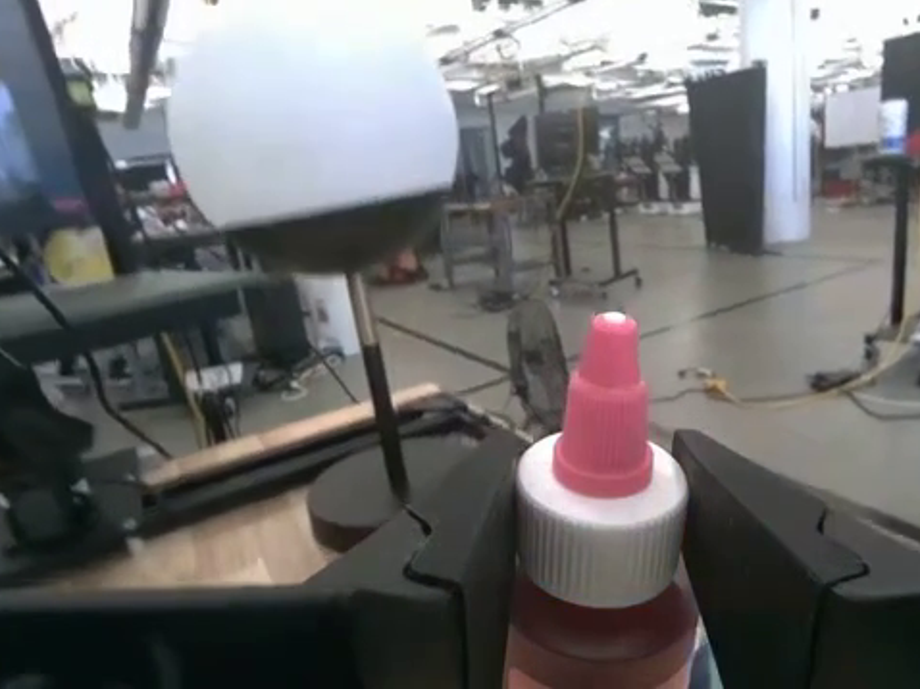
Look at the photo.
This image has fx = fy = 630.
[request] gripper pushed 60 cm where it points... still short of the white globe lamp near (312, 120)?
[reply] no
[request] Estimate the straight-line distance from the gripper tips to the pink-capped bottle near (601, 485). Reply in plain English.
[reply] The distance from the fingertips to the pink-capped bottle near (601, 485) is 2.0 cm.
[request] Shift the hand to face the white globe lamp near (312, 120): how much over and up or down? Reply in plain English.
[reply] The end effector points straight at the white globe lamp near (312, 120) after shifting 14.8 cm to the left and 5.1 cm up.
